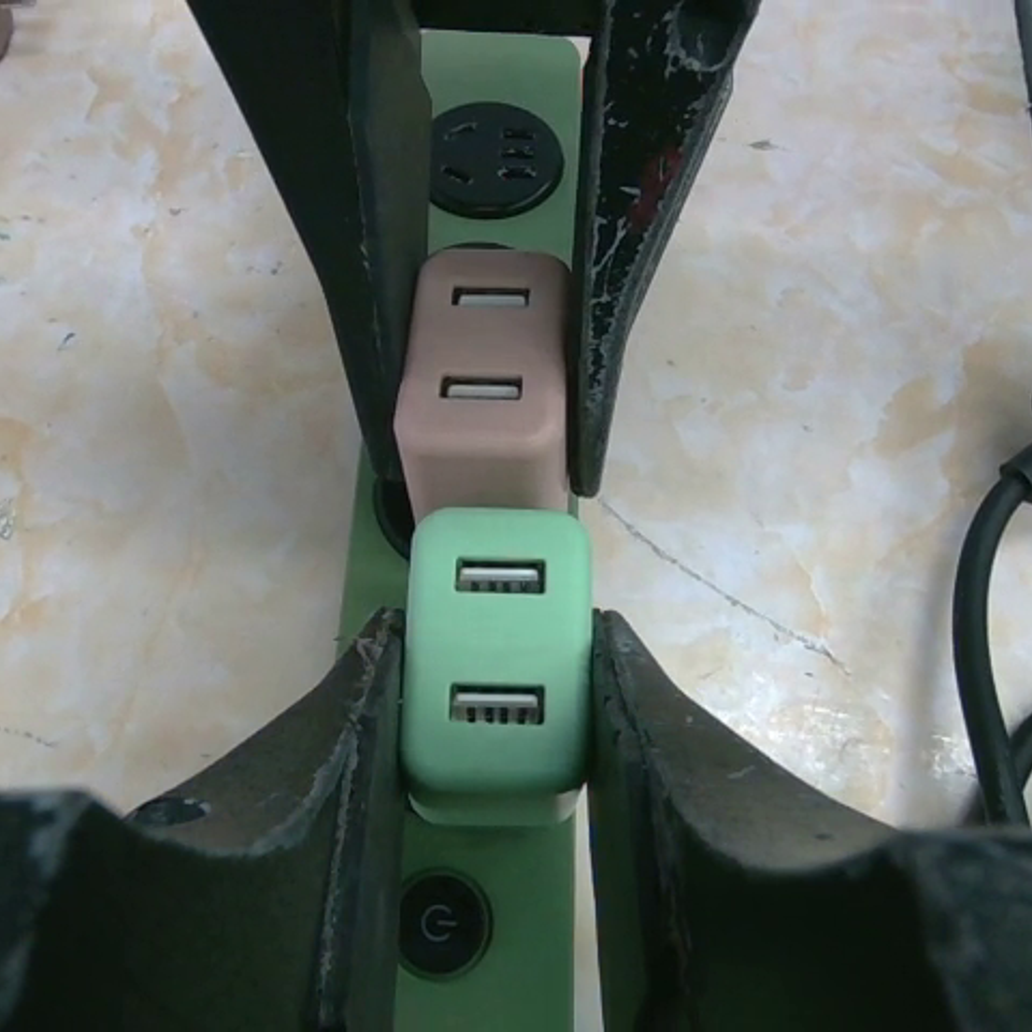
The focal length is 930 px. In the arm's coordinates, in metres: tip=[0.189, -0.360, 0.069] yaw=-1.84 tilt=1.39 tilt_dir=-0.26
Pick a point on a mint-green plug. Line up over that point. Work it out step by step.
Mint-green plug: at (495, 643)
Where the gripper would land: (501, 636)
Error right in the image ≈ 0.001 m
Error up in the image ≈ -0.010 m
Image right, in the arm's axes = (cos(yaw), sin(yaw)) = (cos(-1.84), sin(-1.84)) = (-0.266, -0.964)
Image up, in the arm's axes = (-sin(yaw), cos(yaw)) = (0.964, -0.266)
Move = error right * image right + error up * image up = 0.001 * (-0.266, -0.964) + (-0.010) * (0.964, -0.266) = (-0.010, 0.002) m
Goal = tip + move = (0.189, -0.360) + (-0.010, 0.002) = (0.179, -0.358) m
Distance to move = sqrt((-0.010)^2 + 0.002^2) = 0.010 m
Lined up before moving (within 0.02 m)? 0.010 < 0.02, so yes
